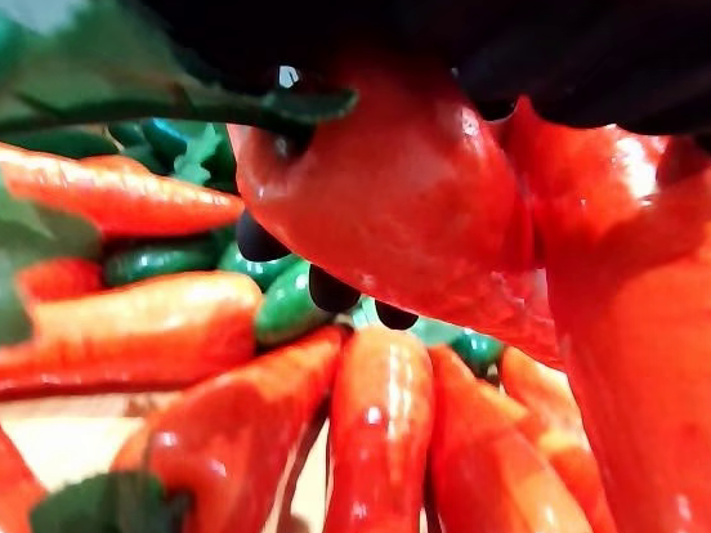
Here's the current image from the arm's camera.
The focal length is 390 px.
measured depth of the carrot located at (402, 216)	7.0 centimetres
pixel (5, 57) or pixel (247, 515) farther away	pixel (247, 515)
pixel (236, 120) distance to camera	6.4 centimetres
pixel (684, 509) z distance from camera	5.9 centimetres
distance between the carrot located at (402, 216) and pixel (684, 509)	6.8 centimetres
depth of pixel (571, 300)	7.9 centimetres
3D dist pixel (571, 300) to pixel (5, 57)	9.6 centimetres
